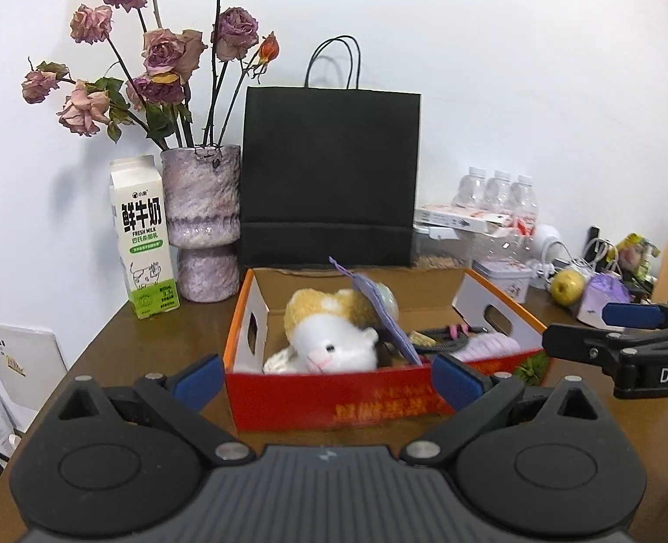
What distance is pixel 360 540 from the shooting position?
0.119ft

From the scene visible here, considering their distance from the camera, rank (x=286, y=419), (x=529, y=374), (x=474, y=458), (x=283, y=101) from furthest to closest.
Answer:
(x=283, y=101), (x=529, y=374), (x=286, y=419), (x=474, y=458)

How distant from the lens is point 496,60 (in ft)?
1.614

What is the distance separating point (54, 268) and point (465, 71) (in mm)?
957

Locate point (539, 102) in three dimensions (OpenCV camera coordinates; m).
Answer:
(0.441, -0.363, 0.527)

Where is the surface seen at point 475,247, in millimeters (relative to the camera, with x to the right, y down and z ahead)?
(266, -45, 570)

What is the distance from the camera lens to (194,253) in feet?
1.499

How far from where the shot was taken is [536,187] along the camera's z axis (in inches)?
23.41

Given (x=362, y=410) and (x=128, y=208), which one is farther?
(x=128, y=208)

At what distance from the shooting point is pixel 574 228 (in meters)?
0.640

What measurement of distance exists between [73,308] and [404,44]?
88.8cm

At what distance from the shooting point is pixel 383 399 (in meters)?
0.255

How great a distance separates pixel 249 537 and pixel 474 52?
2.326 ft

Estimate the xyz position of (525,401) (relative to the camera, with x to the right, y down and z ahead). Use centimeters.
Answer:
(5.7, 3.8, 7.9)

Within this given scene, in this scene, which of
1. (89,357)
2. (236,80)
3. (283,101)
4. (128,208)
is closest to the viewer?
(89,357)

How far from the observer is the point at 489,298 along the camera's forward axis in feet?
1.352

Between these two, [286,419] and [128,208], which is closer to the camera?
[286,419]

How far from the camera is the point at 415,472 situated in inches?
2.05

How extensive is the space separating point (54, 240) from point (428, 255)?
0.764 meters

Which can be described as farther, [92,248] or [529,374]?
[92,248]

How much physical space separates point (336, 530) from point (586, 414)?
0.077 metres

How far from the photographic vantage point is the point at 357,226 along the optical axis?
47.1 centimetres

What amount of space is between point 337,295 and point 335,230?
16.6 cm
